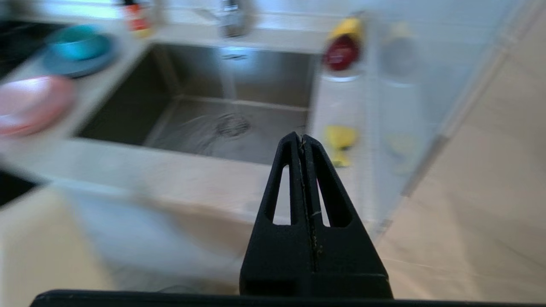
If I drew a straight line from the sponge at column 340, row 140 to pixel column 293, row 14, how long would it be (centimetres)? Number only.

44.6

What's the distance from my viewpoint to pixel column 293, row 14 (centimetres)? Number only.

77.6

How far into the scene is pixel column 286, row 96, counting from the camera (centimetres)? Number only.

85.9

